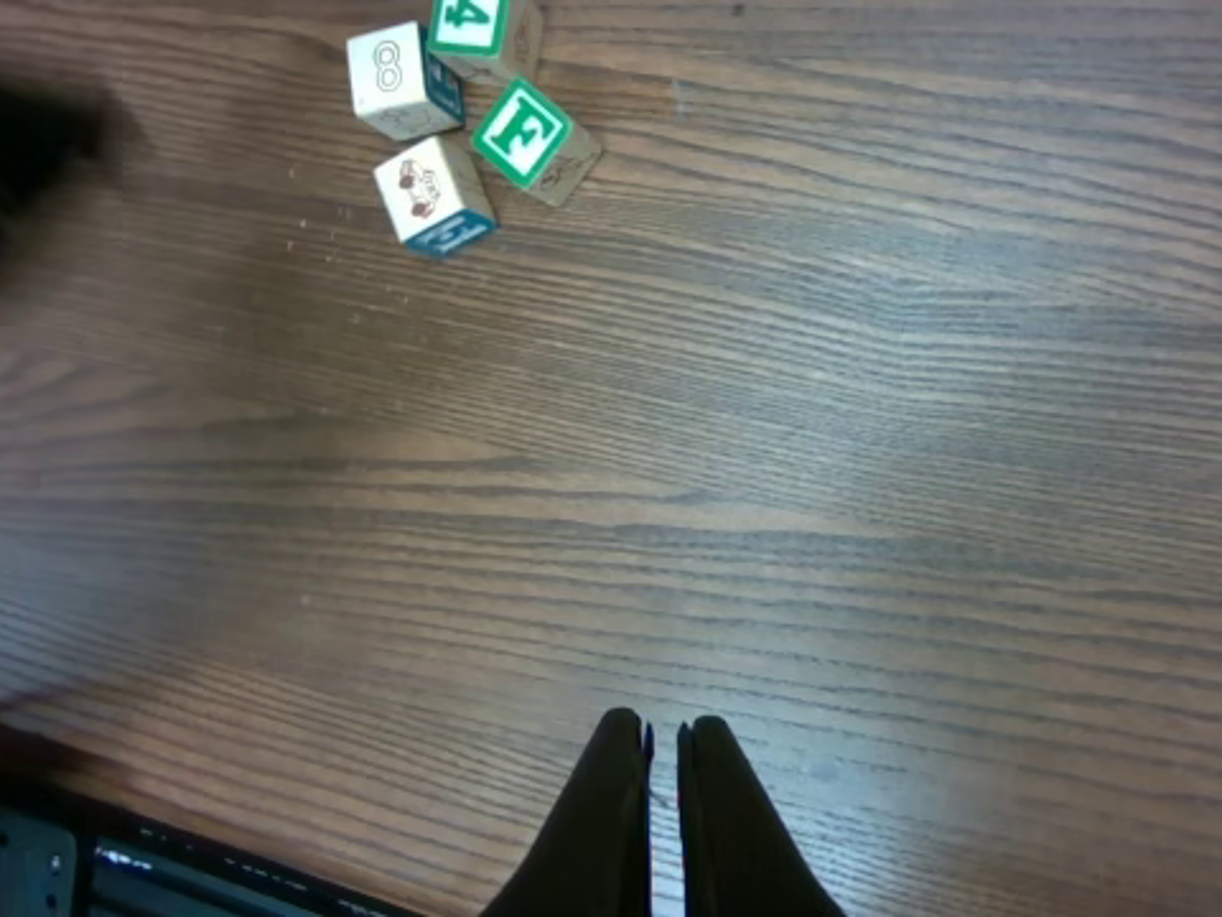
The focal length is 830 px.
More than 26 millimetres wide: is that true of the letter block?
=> yes
